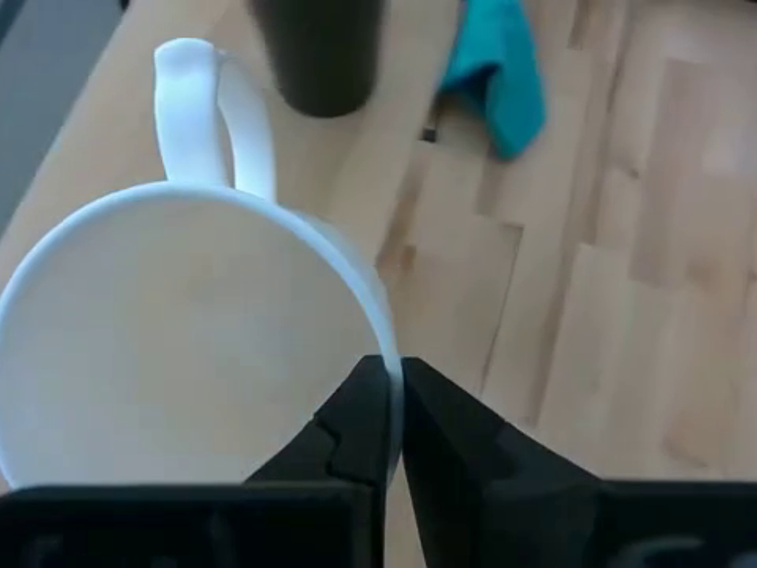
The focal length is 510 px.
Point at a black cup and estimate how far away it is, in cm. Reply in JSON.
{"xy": [320, 32], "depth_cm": 22.3}
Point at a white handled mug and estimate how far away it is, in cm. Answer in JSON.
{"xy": [191, 314], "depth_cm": 13.2}
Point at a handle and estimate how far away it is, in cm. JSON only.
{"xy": [202, 81], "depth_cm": 10.9}
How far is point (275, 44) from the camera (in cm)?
24.1
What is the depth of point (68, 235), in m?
0.108
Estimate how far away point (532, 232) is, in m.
0.418
